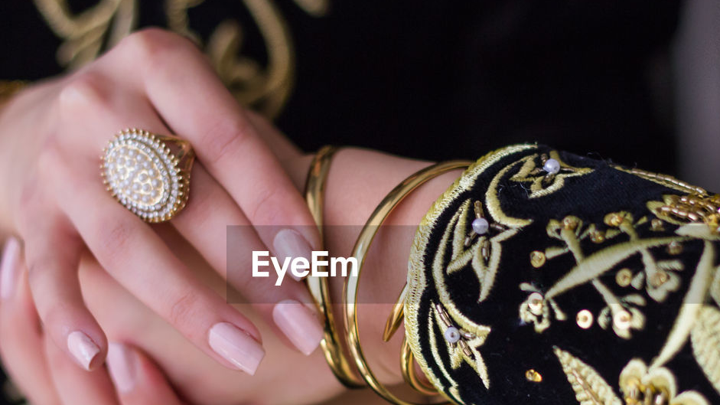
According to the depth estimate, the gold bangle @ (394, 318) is 18.7 centimeters from the camera.
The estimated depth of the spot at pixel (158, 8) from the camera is 26.6 centimeters.
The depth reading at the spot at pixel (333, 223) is 20.5 centimeters.
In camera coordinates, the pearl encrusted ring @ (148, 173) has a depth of 19.7 centimeters.
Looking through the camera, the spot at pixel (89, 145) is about 20.8 centimeters away.
